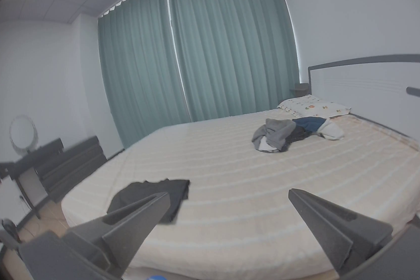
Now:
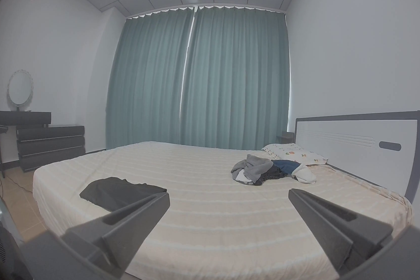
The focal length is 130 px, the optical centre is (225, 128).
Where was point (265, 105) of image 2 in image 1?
[271, 59]
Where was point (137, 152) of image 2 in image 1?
[152, 144]
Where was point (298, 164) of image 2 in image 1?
[323, 120]
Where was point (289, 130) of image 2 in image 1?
[302, 81]
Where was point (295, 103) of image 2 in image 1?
[303, 51]
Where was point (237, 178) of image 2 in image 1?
[260, 147]
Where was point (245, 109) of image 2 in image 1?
[250, 68]
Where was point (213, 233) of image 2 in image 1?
[248, 222]
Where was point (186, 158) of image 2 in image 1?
[202, 137]
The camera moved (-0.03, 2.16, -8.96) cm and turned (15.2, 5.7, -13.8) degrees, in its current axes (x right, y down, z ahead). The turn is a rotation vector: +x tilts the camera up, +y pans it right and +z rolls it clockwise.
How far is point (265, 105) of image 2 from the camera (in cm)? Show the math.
Match in image 1: (271, 59)
Lens distortion: too large to triangulate
Estimated depth ~ 195.0 cm
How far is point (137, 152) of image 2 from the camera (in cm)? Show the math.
Match in image 1: (152, 144)
Lens distortion: too large to triangulate
Estimated depth ~ 106.9 cm
